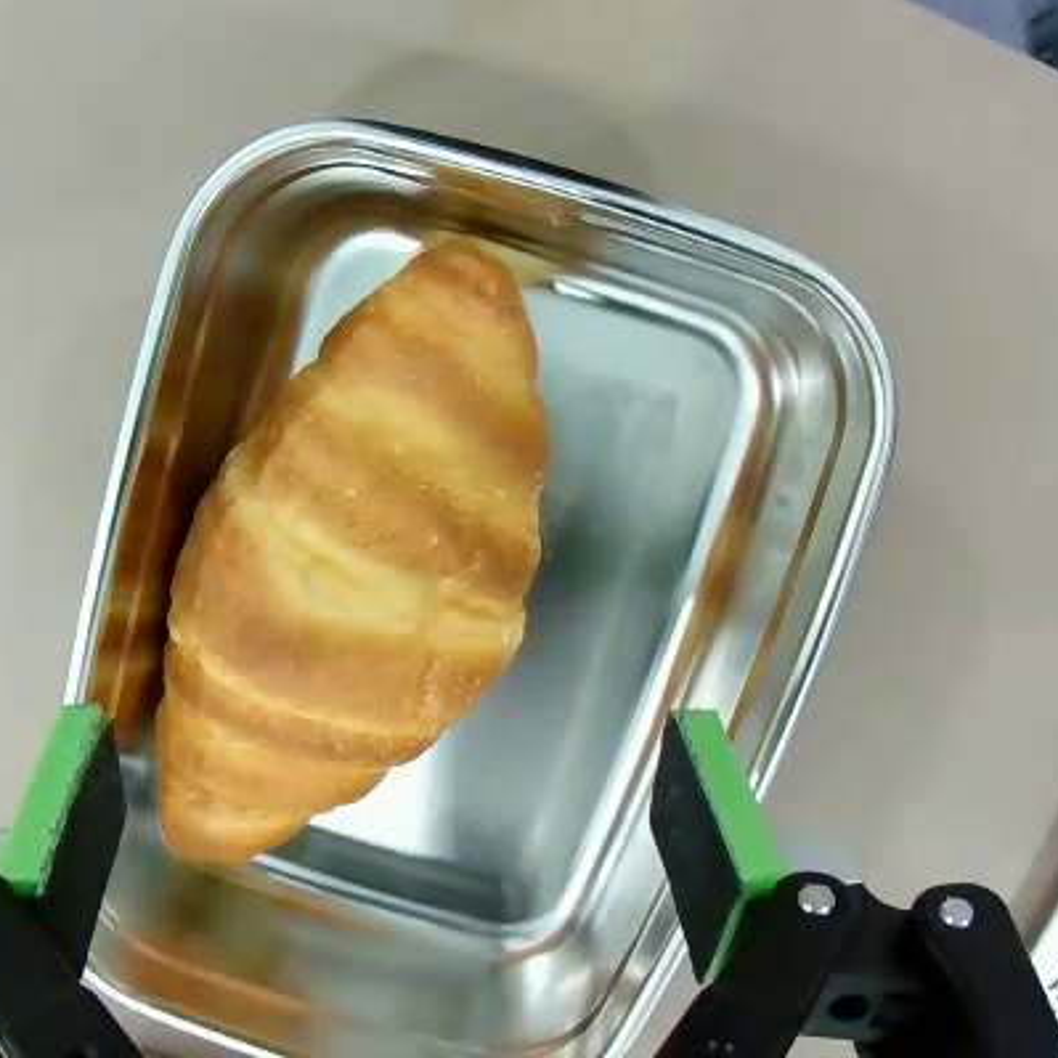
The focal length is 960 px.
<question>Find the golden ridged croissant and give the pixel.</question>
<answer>column 356, row 542</answer>
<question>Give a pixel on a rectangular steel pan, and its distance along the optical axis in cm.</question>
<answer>column 746, row 584, 18 cm</answer>
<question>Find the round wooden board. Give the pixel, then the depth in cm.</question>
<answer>round wooden board not found</answer>
